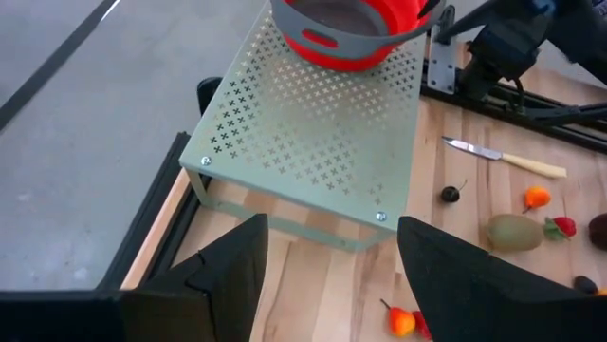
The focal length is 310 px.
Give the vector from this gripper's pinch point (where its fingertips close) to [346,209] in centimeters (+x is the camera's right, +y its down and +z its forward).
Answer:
(2.7, 1.4, 17.5)

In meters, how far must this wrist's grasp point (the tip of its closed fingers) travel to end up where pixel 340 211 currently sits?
0.18

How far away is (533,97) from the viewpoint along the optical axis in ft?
1.88

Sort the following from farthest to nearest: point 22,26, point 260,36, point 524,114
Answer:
point 22,26 > point 524,114 > point 260,36

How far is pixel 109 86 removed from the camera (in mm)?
1440

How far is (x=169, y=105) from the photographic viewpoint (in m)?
1.44

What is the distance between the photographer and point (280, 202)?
1.382 ft

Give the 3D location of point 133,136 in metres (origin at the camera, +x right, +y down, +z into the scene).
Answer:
(-0.766, -0.166, 1.352)

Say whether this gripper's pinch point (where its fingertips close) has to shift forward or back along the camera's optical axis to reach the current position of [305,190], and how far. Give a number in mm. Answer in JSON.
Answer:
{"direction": "forward", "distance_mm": 177}

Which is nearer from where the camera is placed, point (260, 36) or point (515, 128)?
point (260, 36)

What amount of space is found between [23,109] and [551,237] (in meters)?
1.87

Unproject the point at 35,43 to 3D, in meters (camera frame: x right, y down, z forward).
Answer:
(-1.318, -0.635, 1.481)

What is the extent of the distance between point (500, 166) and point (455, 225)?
5.92 inches

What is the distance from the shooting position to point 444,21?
1.973 feet

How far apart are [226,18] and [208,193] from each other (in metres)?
1.65

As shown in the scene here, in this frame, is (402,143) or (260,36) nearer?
(402,143)

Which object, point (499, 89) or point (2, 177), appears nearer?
point (499, 89)

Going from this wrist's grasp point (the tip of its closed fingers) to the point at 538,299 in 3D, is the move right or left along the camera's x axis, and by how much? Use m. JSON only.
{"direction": "right", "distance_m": 0.030}

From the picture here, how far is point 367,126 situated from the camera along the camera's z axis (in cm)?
32.9

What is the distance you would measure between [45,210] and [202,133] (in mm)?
1266

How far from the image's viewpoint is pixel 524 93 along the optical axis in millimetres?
567

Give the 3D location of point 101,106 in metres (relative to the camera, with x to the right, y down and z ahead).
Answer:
(-0.933, -0.306, 1.390)

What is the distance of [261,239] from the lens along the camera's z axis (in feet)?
0.30

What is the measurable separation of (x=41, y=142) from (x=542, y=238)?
1.69 meters

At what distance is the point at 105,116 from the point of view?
4.504 ft

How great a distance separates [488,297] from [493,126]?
1.902 feet

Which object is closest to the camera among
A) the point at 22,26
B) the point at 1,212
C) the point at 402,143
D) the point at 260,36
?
the point at 402,143
